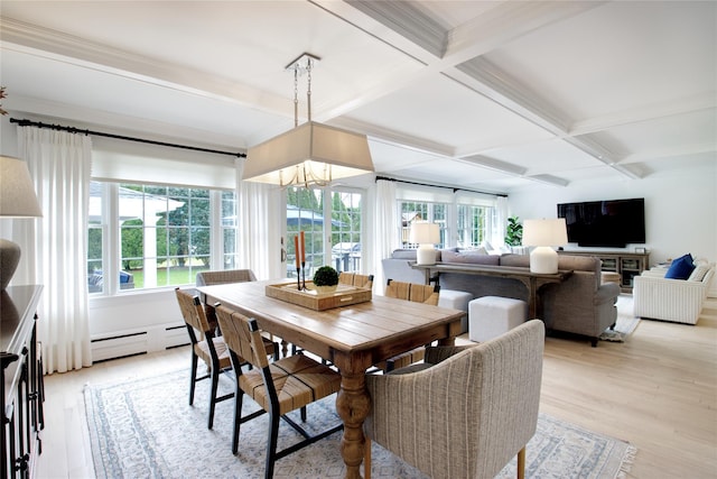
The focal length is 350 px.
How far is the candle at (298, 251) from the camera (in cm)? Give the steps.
Edge pixels: (297, 234), (299, 269)
Real span ≈ 22.9 cm
Span in the image = √((299 - 297)² + (269 - 234)²) = 35 px
Depth = focal length × real span / span in the image = 350 × 22.9 / 35 = 229.0 cm
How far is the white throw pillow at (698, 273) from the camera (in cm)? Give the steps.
Edge pixels: (687, 280), (709, 266)
Real span ≈ 33.6 cm
Span in the image = √((709 - 687)² + (280 - 266)²) = 26 px
Depth = focal length × real span / span in the image = 350 × 33.6 / 26 = 452.3 cm
